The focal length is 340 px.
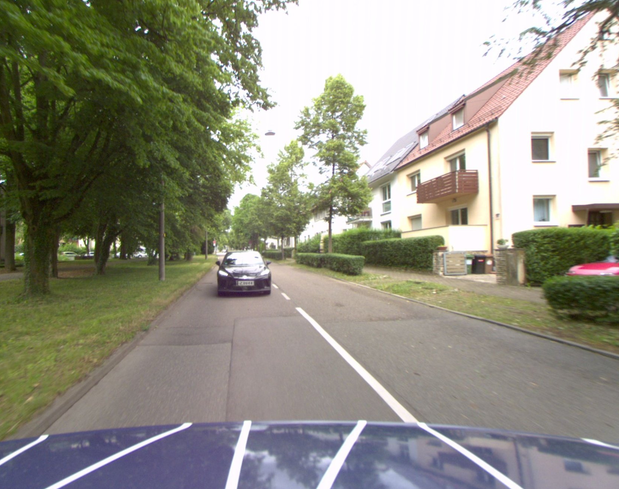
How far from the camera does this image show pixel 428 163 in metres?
22.6

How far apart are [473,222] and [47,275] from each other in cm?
1893

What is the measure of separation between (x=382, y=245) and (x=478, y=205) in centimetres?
535

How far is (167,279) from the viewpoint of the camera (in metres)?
16.8

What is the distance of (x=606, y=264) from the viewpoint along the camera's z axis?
12.4 meters

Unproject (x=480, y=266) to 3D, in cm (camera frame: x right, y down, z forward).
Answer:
(744, 102, 1699)

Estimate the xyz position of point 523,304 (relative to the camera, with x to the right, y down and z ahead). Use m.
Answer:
(5.17, 1.51, 9.59)

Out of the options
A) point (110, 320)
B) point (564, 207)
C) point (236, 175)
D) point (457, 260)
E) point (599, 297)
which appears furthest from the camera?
point (236, 175)

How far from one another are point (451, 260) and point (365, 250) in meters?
8.38

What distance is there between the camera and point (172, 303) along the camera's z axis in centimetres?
908

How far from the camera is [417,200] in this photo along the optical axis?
78.3 ft

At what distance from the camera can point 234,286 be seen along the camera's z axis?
10.5 meters

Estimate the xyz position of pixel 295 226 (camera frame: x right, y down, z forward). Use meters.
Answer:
(-1.51, -1.57, 29.47)

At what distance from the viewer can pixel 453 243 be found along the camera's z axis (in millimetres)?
17464

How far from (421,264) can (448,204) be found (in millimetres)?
4727

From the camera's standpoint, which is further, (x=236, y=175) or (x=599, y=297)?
(x=236, y=175)

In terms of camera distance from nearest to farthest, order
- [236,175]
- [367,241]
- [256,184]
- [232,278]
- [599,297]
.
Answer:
[599,297] → [232,278] → [367,241] → [236,175] → [256,184]

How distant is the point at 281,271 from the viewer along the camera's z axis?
2293 cm

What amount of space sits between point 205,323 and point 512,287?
34.6ft

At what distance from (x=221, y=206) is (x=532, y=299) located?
17688mm

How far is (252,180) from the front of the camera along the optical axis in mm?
39946

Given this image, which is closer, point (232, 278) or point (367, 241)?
point (232, 278)

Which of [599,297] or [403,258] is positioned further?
[403,258]
